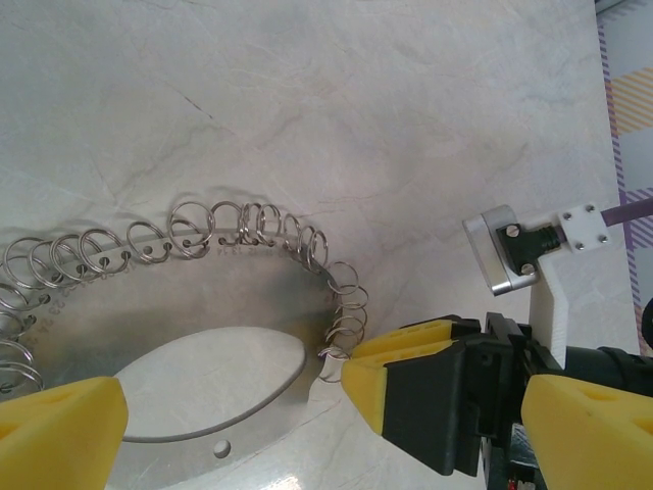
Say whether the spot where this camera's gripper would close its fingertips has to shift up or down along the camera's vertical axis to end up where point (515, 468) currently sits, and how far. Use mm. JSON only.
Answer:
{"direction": "down", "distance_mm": 61}

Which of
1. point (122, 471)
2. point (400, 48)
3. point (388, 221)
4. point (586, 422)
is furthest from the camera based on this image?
point (400, 48)

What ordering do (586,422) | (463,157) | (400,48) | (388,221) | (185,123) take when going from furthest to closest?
(463,157) > (400,48) > (388,221) > (185,123) > (586,422)

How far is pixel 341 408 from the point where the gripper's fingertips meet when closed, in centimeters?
17.3

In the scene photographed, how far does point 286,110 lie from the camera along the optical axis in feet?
0.819

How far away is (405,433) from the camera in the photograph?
188 mm

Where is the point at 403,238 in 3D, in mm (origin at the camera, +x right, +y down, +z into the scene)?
(61, -6, 297)

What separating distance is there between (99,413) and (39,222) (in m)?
0.123

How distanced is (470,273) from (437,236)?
5.1cm

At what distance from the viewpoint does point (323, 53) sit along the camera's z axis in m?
0.271

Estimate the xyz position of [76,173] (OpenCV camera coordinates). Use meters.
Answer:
(-0.111, -0.033, 0.181)

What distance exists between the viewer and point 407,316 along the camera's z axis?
0.960 feet

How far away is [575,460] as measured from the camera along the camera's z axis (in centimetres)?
7.6

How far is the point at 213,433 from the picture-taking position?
20.5 cm

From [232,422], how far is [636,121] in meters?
0.704

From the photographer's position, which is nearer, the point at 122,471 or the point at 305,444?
the point at 122,471

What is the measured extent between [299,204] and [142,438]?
0.149m

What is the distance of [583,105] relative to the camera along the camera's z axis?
51.2 cm

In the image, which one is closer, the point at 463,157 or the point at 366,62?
the point at 366,62

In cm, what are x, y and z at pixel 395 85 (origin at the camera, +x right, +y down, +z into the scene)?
(5.8, -12.5, 31.0)

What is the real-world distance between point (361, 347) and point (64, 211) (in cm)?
17.2

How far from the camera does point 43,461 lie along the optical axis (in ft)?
0.223

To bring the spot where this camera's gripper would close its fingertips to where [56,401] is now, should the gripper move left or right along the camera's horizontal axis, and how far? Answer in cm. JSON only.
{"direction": "left", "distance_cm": 5.3}

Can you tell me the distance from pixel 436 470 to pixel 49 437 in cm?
16.7

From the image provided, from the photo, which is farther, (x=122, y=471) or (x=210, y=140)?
(x=210, y=140)

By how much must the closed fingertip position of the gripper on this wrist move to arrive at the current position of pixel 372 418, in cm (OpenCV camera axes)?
(2.5, 4.9, 10.2)

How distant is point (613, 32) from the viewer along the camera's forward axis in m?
0.611
